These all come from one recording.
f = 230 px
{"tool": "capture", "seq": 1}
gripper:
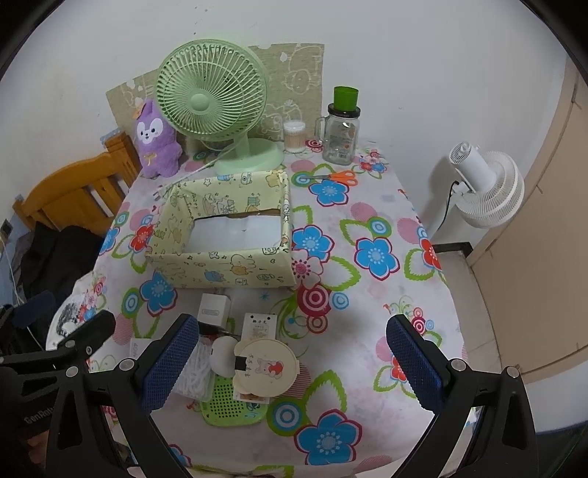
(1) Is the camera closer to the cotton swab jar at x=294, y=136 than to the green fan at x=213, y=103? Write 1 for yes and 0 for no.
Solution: 0
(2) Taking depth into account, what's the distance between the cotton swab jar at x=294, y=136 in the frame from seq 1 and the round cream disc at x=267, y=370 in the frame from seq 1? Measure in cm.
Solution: 49.6
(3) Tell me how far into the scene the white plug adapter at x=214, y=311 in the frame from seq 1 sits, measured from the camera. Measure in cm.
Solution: 29.3
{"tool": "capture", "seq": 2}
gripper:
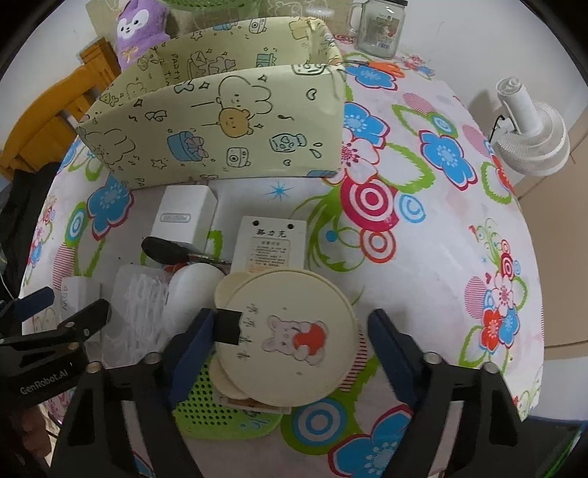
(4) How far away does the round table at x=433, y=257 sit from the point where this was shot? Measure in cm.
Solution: 15.7
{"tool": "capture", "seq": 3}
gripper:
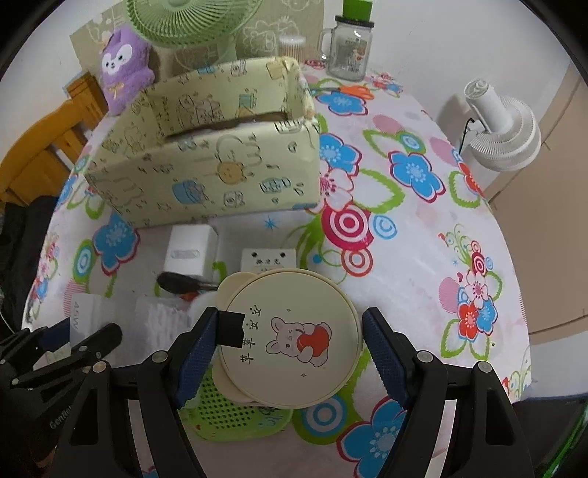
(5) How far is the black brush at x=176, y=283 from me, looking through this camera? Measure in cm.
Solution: 17.1
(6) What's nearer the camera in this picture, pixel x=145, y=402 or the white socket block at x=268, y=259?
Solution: pixel x=145, y=402
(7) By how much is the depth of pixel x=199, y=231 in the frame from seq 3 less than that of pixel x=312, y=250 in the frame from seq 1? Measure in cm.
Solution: 19.1
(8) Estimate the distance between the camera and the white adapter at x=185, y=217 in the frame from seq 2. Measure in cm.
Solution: 14.4
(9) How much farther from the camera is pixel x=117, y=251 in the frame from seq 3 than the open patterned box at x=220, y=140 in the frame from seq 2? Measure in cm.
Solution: 6.9
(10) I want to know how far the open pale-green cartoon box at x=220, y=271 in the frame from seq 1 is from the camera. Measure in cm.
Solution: 28.0
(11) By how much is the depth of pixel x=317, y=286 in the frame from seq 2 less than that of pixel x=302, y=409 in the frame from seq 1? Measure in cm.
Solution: 12.1
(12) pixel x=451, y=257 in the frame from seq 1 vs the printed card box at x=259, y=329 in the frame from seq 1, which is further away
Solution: pixel x=451, y=257 in the frame from seq 1
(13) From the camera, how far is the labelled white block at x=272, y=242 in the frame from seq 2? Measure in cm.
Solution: 14.1
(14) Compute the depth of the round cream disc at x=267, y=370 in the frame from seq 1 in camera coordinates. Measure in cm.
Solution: 23.6
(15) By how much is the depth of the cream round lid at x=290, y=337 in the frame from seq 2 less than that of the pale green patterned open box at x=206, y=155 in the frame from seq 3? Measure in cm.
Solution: 2.8
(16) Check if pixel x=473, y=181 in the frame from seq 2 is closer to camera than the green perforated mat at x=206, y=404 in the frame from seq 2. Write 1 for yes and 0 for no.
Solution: 0
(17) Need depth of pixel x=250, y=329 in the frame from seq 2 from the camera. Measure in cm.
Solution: 10.6
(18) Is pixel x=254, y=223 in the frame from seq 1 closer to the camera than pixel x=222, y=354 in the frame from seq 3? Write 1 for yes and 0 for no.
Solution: 0
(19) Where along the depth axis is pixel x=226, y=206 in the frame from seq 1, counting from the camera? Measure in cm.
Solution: 38.2
